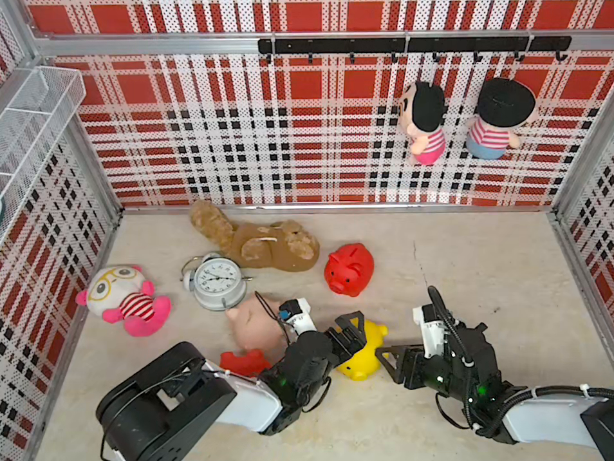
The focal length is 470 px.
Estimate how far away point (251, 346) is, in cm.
92.5
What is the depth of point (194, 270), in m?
1.045
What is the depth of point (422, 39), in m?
0.897
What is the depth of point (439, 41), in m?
0.895
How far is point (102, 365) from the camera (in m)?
0.959
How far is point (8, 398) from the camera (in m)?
0.860
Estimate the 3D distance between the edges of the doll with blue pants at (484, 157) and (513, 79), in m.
0.167
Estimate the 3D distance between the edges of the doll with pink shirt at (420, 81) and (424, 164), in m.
0.170
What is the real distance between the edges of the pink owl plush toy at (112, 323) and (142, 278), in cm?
11.4
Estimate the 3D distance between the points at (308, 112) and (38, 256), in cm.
64.7
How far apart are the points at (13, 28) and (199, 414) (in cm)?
82.2
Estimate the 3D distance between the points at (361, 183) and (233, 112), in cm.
38.9
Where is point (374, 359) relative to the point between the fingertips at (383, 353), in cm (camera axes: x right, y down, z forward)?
-1.9, 0.7, -1.7
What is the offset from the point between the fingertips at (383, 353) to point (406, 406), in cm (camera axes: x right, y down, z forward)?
4.6, 10.3, 1.0
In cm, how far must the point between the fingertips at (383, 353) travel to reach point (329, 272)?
22.0
